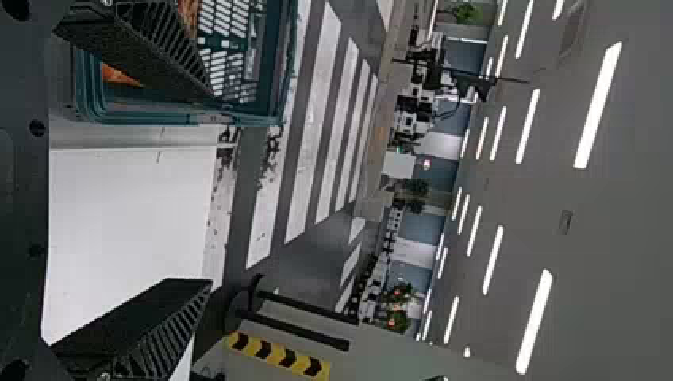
Quick one: pixel (x=627, y=273) or pixel (x=410, y=235), which is farther out from the camera?
1. pixel (x=410, y=235) 2. pixel (x=627, y=273)

1

How far into the scene is pixel (x=545, y=242), counting from the camera?
1. 4.06 m 2. 1.22 m 3. 7.39 m 4. 2.22 m

1

What's the camera depth reading for pixel (x=334, y=178)?
1. 2.40 m 2. 4.60 m 3. 1.25 m 4. 8.82 m

2

Guess how far pixel (x=335, y=65) is from the lens.
1. 16.71 m 2. 7.79 m 3. 35.86 m 4. 3.63 m

4

Which is closer to the camera if you compare pixel (x=437, y=43) and pixel (x=596, y=156)?
1. pixel (x=596, y=156) 2. pixel (x=437, y=43)

1

need distance pixel (x=545, y=242) to pixel (x=334, y=178)
1. 2.68 m 2. 10.60 m 3. 4.24 m 4. 6.70 m

1

